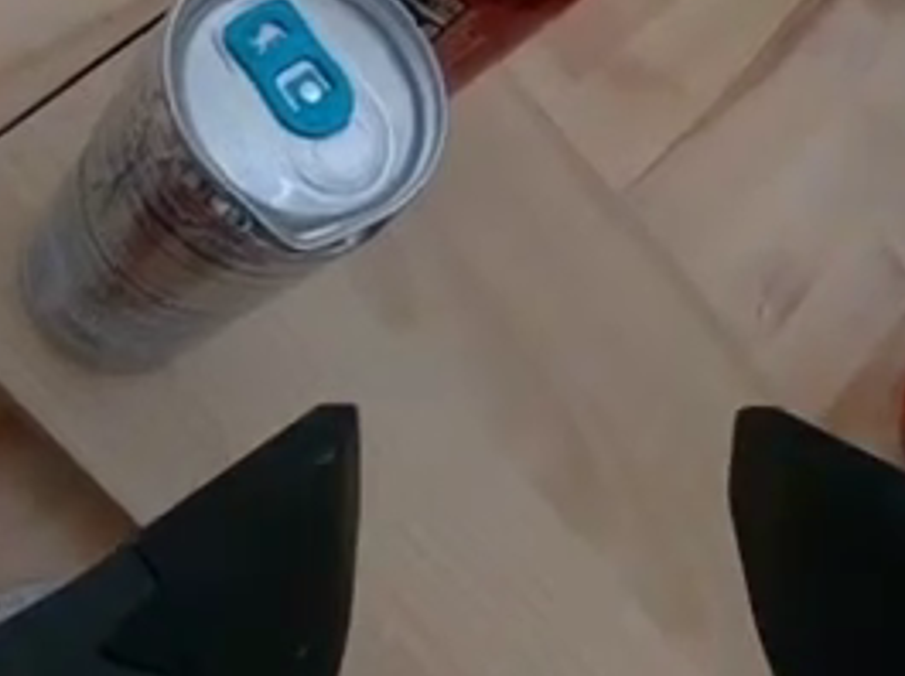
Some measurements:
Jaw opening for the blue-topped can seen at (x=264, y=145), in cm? The blue-topped can seen at (x=264, y=145) has a width of 4.4cm.
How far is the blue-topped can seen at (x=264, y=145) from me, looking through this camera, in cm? The camera depth at the blue-topped can seen at (x=264, y=145) is 18.7cm.
